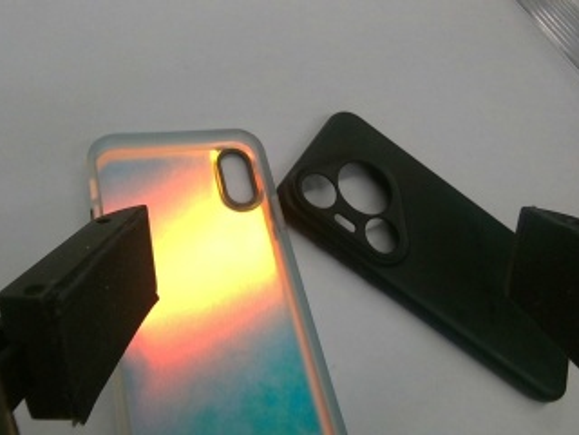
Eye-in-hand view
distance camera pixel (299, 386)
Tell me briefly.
The depth is 6.0 inches.

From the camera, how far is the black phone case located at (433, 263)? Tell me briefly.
That's 7.4 inches.

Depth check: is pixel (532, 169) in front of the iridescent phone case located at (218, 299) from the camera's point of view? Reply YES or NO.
NO

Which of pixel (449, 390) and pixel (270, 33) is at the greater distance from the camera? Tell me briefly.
pixel (270, 33)

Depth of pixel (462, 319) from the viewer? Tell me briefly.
I'd estimate 7.1 inches.

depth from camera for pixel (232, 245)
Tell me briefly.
It's about 6.5 inches away.

